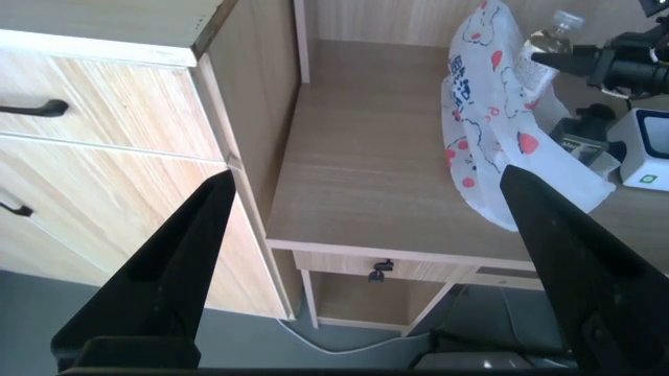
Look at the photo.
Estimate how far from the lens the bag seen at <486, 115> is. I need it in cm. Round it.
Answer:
The bag seen at <486, 115> sits about 45 cm away.
